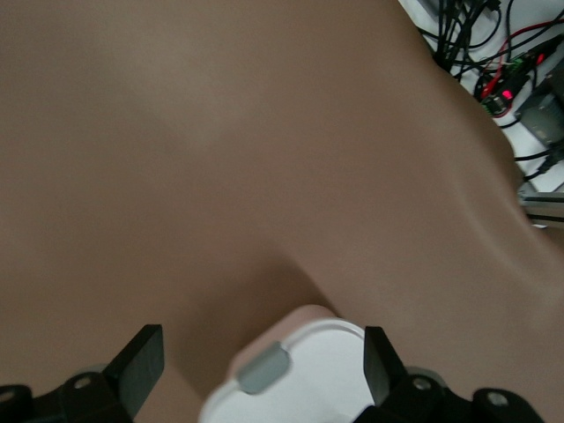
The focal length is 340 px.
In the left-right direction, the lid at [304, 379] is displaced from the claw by 1.3in right.
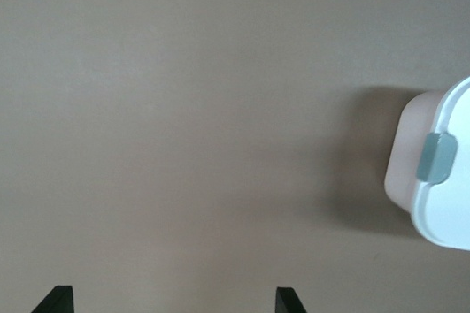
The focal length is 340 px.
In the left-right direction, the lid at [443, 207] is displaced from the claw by 13.4in right.
